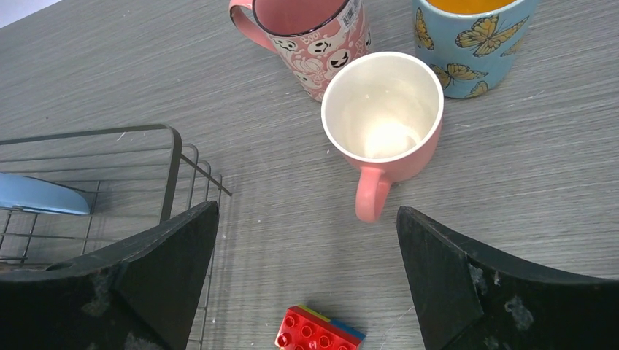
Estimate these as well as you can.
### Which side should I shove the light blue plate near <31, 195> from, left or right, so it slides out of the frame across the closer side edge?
right

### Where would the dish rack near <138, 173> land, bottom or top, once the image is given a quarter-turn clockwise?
top

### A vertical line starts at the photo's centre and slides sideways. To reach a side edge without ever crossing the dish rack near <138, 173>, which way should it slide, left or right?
right

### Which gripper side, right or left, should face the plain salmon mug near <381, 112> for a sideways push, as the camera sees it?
right

